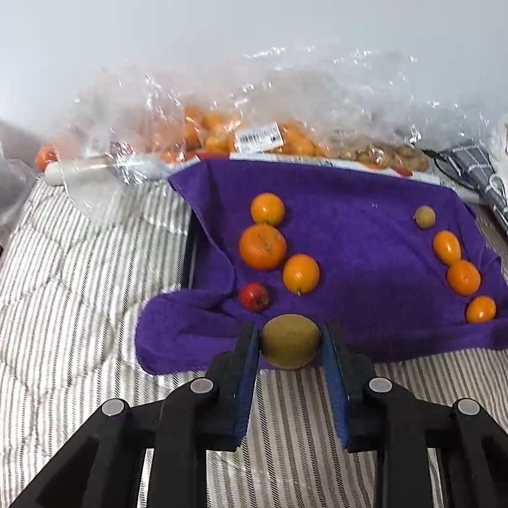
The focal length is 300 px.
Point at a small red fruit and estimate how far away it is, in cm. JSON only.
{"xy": [254, 296], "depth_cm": 22.3}
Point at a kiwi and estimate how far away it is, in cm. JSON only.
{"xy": [291, 340], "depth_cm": 11.3}
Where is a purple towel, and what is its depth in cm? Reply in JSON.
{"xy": [357, 229], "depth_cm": 31.4}
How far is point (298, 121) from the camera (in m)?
0.360
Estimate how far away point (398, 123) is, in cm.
36.1
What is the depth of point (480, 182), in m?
0.368
